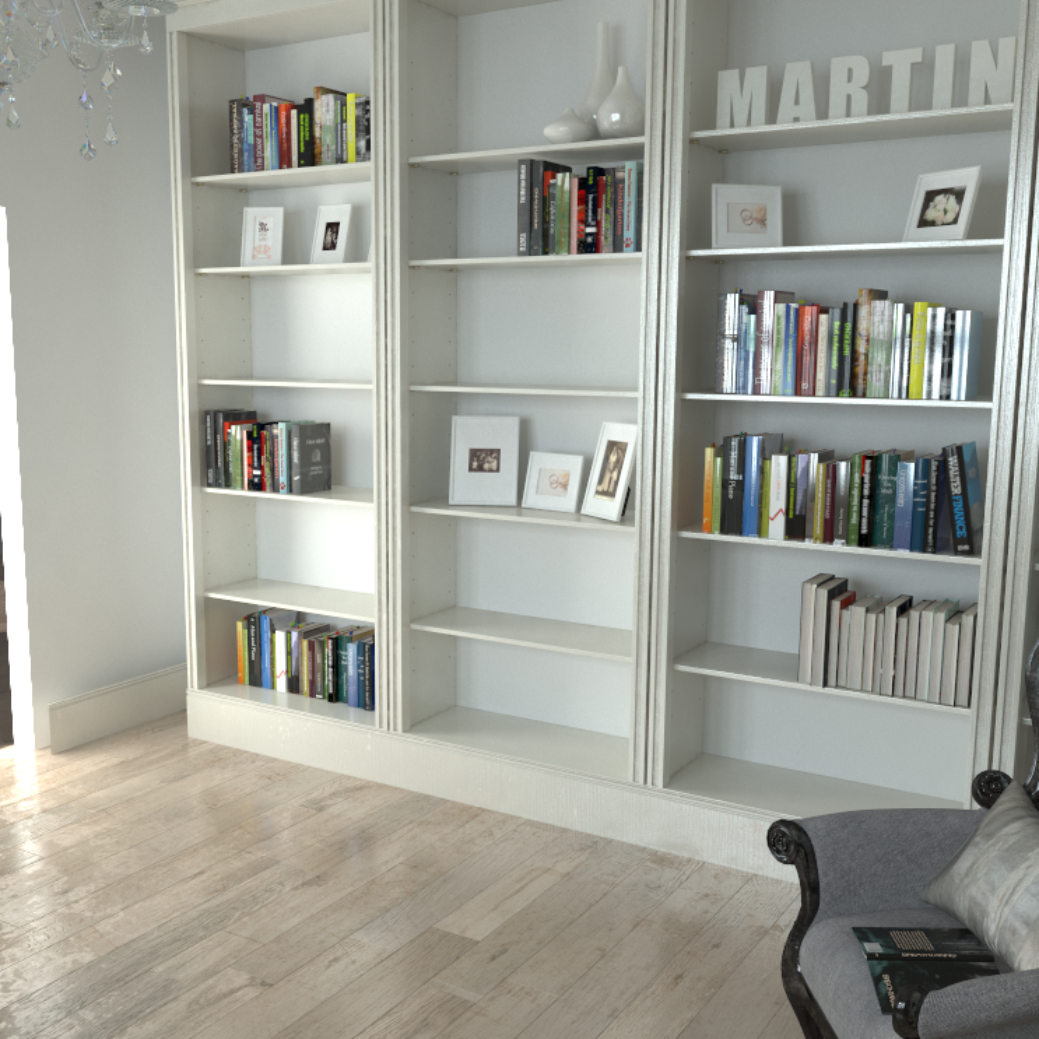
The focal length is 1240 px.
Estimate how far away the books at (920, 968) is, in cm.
225.4
